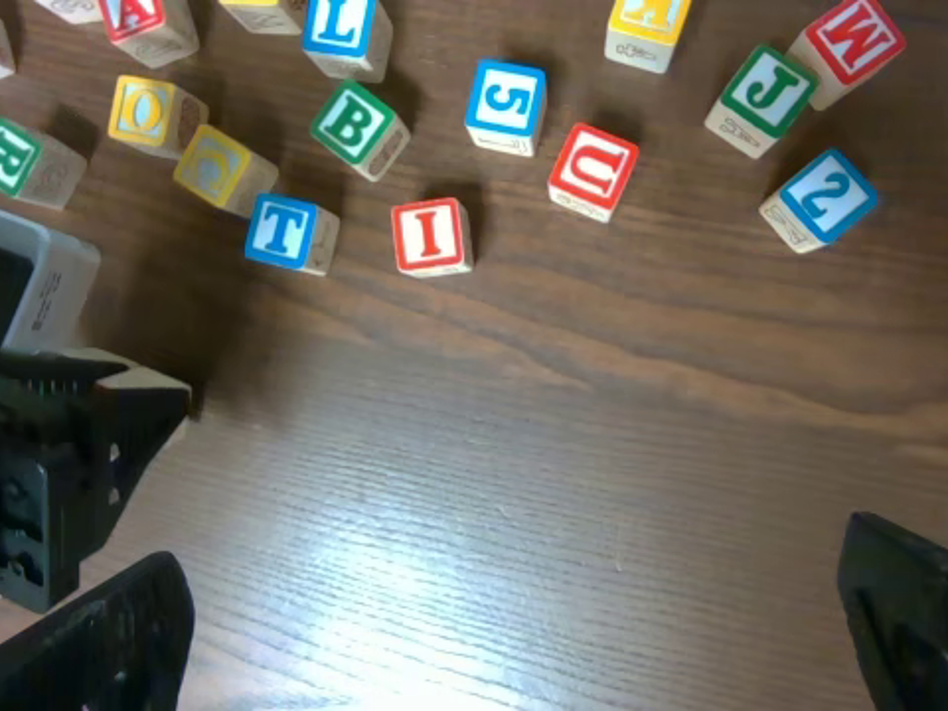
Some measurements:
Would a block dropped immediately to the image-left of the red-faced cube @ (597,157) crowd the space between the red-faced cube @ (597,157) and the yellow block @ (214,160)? yes
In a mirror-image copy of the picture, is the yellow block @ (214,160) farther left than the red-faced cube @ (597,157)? no
